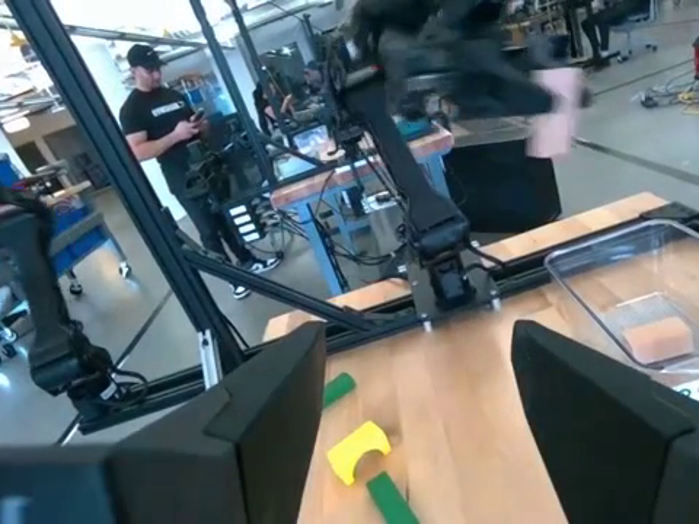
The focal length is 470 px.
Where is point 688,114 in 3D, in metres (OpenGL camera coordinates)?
(2.547, 1.112, -3.308)

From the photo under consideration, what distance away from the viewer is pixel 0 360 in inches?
145.98

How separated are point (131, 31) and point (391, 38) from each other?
485.3 centimetres

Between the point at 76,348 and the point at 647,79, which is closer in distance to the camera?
the point at 76,348

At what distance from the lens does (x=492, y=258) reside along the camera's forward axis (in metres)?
0.73

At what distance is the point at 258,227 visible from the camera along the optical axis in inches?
81.06

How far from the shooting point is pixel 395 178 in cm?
67.7

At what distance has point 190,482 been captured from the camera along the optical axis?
0.154 feet

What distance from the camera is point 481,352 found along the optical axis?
593 mm

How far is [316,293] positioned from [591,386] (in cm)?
266.5

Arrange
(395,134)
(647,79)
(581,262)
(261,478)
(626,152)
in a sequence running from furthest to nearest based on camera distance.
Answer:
(647,79), (626,152), (395,134), (581,262), (261,478)

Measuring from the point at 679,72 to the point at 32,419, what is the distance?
227.04 inches

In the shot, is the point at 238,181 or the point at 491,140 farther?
the point at 491,140

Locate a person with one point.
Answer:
(159, 108)

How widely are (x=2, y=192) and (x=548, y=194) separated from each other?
2392mm

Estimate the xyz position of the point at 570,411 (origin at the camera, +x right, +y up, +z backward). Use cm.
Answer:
(3.8, -2.6, -7.9)

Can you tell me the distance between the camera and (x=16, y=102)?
432.9 cm

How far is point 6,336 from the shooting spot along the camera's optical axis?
354.7cm
